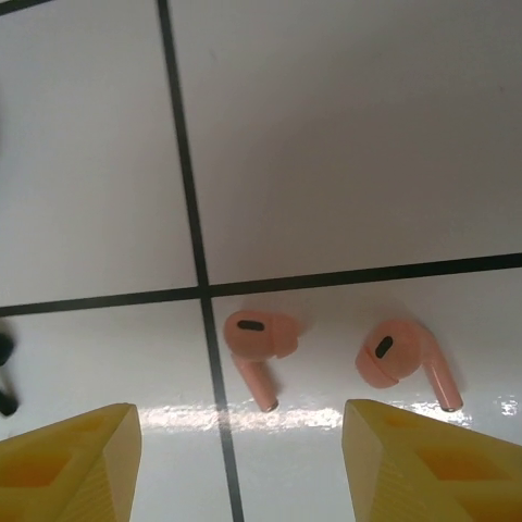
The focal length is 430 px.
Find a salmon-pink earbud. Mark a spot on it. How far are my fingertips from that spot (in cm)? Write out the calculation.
Where the fingertips would meet: at (240, 424), depth ~ 9.3 cm
Salmon-pink earbud: at (399, 347), depth ~ 11.4 cm
Forward = object depth - fingertip depth = 11.4 - 9.3 = 2.1 cm
Right of the fingertips ~ 4.3 cm
Down from the fingertips ~ -1.3 cm
Distance = sqrt(forward**2 + right**2 + down**2) = sqrt(2.1**2 + 4.3**2 + (-1.3)**2) = 5.0 cm
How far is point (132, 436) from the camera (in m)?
0.09
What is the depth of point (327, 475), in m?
0.14
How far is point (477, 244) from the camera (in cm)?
11.8
